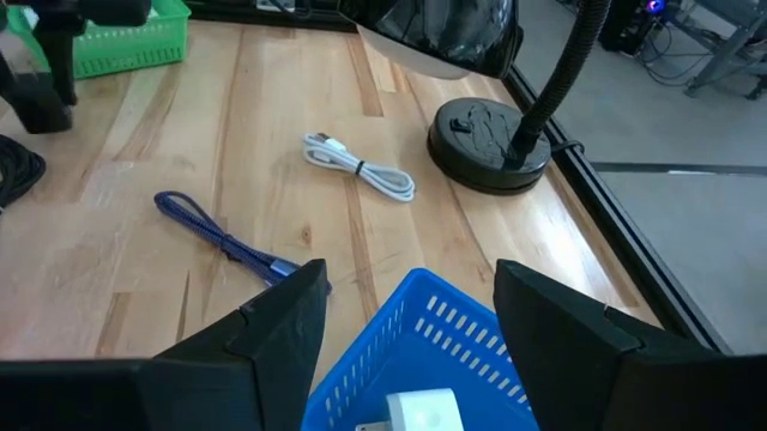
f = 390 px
robot gripper, avoid the lamp at (x=451, y=37): which vertical image direction?
down
i want the blue basket at (x=429, y=346) where the lamp at (x=451, y=37) is. how far left/right, up/down and forward/back in camera terms? [mm] Count right and down and forward as positive.
[+12, -199, -14]
